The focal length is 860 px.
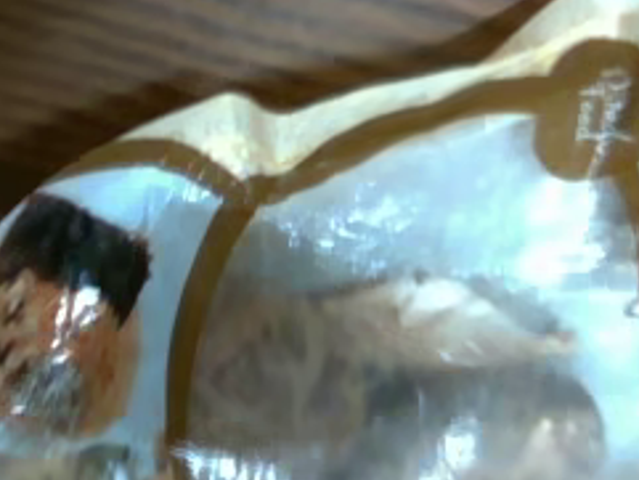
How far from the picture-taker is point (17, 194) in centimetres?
14.5

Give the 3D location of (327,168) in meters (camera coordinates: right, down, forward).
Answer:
(0.001, -0.011, 0.144)

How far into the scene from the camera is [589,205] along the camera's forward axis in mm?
165

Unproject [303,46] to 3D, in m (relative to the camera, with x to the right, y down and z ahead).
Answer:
(-0.003, -0.032, 0.146)

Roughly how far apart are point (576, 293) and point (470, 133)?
4.4 cm

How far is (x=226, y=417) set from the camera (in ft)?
0.495

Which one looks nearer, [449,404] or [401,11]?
[401,11]

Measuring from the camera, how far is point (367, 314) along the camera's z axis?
161 millimetres

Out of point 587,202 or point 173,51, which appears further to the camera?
point 587,202

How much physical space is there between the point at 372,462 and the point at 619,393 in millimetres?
53

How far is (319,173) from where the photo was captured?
14.4cm

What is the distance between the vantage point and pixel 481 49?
0.153m

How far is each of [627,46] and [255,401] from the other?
0.283ft

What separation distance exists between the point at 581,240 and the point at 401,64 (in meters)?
0.048

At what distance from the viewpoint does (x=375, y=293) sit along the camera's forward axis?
161mm

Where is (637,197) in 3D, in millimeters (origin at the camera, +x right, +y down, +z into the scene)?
(56, -7, 168)

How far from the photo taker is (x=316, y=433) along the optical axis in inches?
6.25

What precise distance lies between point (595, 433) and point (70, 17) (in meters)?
0.129

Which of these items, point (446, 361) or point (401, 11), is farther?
point (446, 361)

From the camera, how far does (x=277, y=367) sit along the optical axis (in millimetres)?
155

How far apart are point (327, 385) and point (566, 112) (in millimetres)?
62
